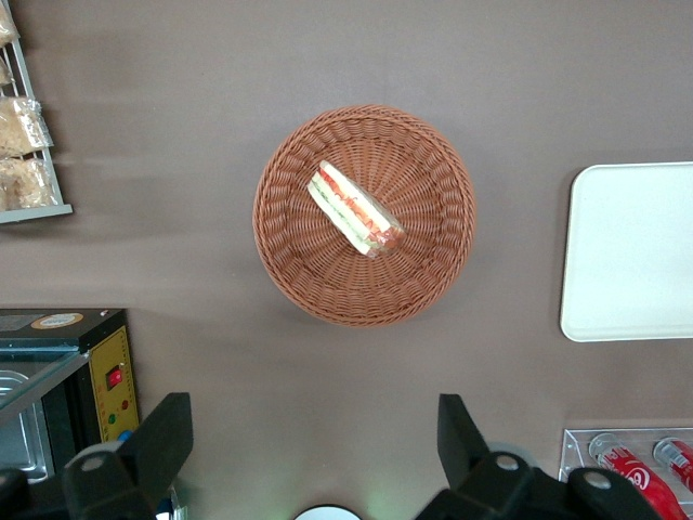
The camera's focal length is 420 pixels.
The end effector points straight at the sandwich after shifting 22 mm to the right and 63 mm up.
To be level with the basket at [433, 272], the gripper must still advance 427 mm.
The camera is separated from the sandwich by 505 mm.
With the gripper as reference, the basket sits to the right.
